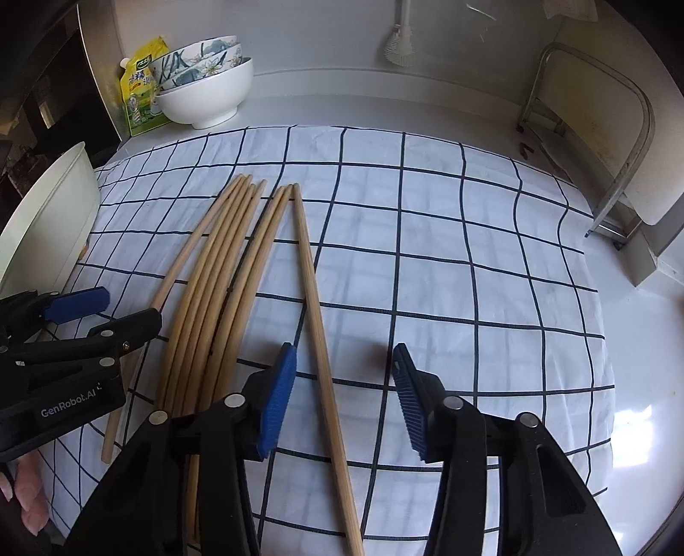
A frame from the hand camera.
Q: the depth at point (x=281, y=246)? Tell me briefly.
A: In camera coordinates, point (x=281, y=246) has a depth of 16 centimeters.
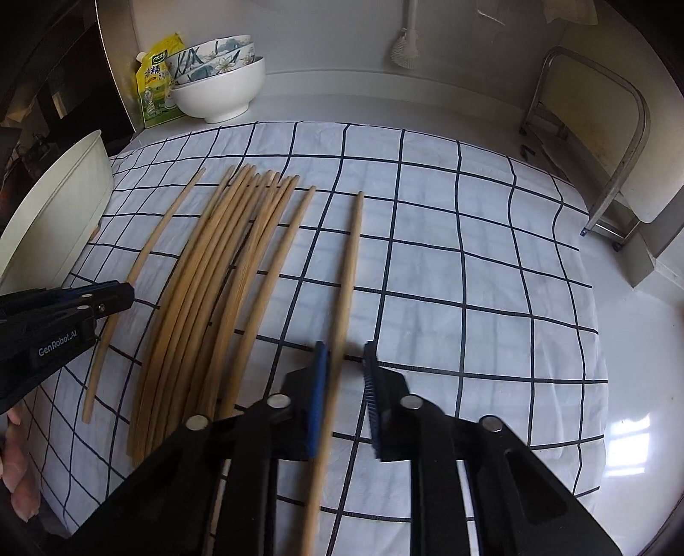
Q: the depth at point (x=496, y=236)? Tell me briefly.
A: In camera coordinates, point (x=496, y=236) has a depth of 17 centimeters.
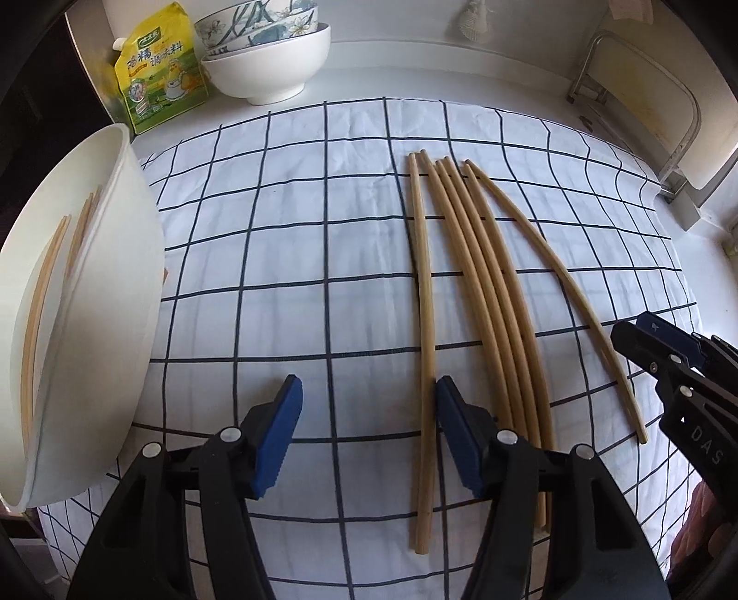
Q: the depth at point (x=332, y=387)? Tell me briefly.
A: In camera coordinates, point (x=332, y=387) has a depth of 12 centimeters.
